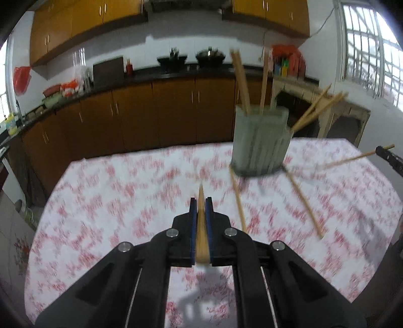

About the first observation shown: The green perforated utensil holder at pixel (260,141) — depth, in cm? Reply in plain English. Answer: I'd say 29 cm.
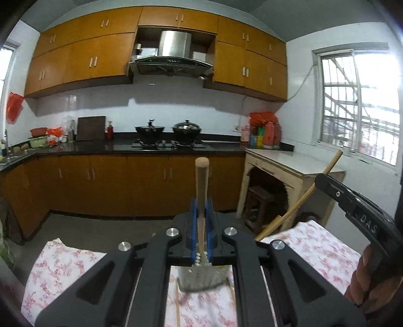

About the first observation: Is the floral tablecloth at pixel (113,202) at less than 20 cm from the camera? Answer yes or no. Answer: No.
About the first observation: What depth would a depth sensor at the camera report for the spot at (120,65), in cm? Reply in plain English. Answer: I'd estimate 138 cm.
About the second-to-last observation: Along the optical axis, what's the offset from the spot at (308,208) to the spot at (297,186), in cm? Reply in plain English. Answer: It's 5 cm deeper.
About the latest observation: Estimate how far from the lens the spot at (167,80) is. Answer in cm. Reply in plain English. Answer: The camera is 168 cm from the spot at (167,80).
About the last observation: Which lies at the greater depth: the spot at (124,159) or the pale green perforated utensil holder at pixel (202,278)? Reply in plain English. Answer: The spot at (124,159) is more distant.
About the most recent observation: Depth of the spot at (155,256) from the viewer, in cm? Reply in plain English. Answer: The camera is 6 cm from the spot at (155,256).
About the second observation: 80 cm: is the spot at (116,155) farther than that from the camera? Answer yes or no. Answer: Yes.
